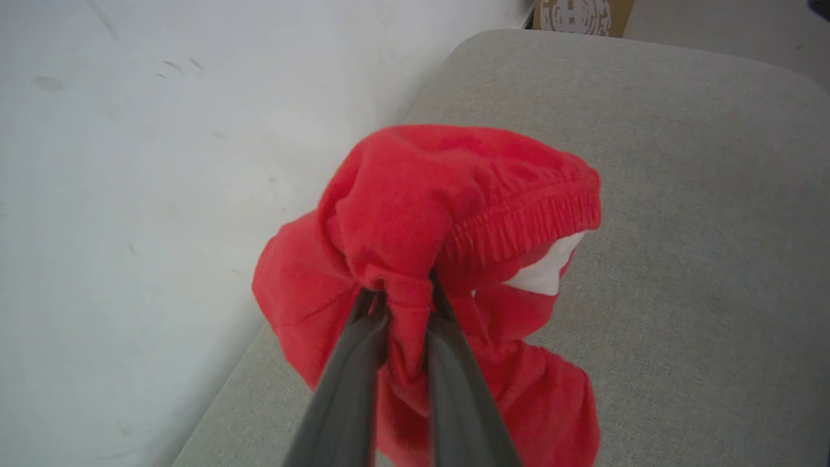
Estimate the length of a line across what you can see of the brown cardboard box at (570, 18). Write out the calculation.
Real size ≈ 25.8 cm
Edge pixels: (533, 18), (628, 18)
Apparent size = 628 - 533 = 95 px
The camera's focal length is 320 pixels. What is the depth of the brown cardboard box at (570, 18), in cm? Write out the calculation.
Distance = focal length × real size / apparent size = 320 × 25.8 / 95 = 86.9 cm
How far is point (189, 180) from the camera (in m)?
0.321
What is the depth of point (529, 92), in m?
0.465
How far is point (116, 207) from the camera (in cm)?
27.1
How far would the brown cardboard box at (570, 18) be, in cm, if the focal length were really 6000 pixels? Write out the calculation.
Distance = focal length × real size / apparent size = 6000 × 25.8 / 95 = 1629.5 cm
